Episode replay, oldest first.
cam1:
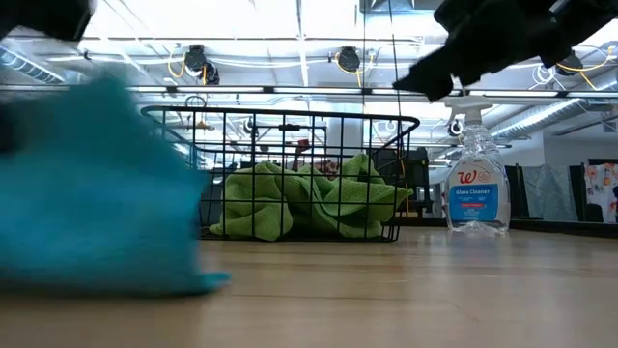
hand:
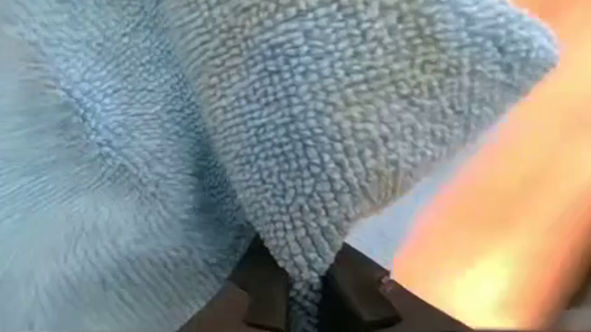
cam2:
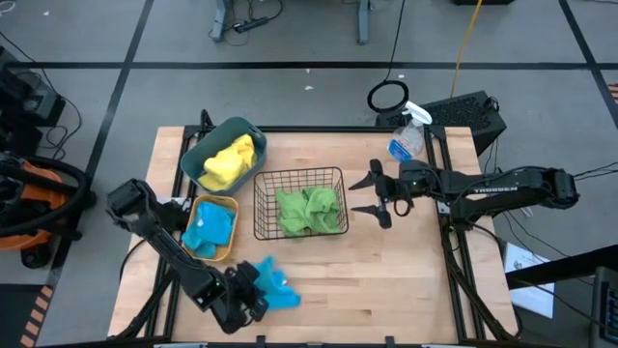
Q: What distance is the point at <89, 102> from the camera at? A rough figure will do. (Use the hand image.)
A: 11 cm
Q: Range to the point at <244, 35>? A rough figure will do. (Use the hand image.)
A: 9 cm
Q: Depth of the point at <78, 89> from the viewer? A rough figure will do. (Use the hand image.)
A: 11 cm
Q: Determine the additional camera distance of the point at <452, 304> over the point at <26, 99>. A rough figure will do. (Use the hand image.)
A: 11 cm
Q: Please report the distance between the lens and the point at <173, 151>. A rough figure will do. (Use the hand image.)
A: 12 cm
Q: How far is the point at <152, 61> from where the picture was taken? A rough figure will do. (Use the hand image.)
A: 12 cm
